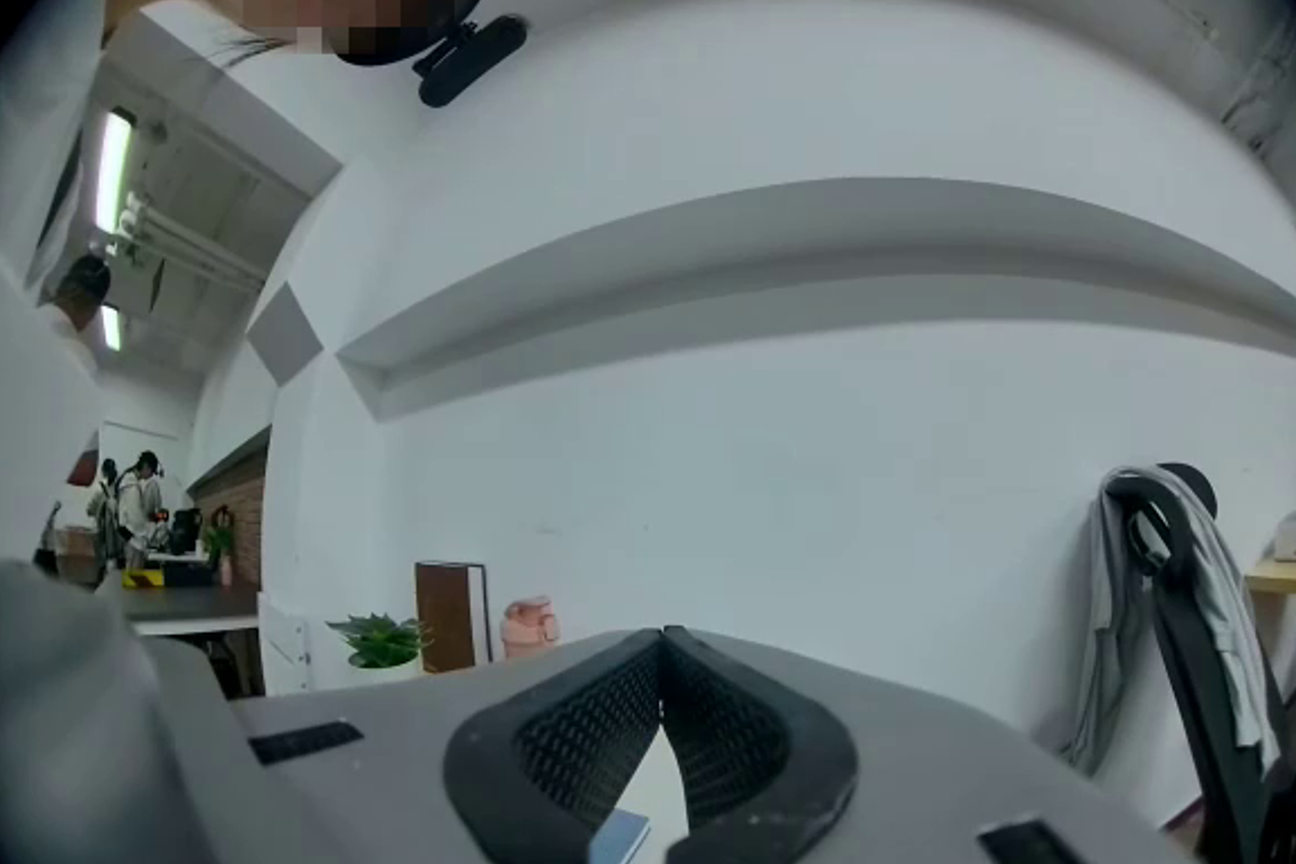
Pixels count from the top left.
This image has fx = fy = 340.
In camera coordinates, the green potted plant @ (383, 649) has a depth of 35 centimetres.
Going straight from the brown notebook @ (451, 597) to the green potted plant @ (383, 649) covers 19 centimetres.
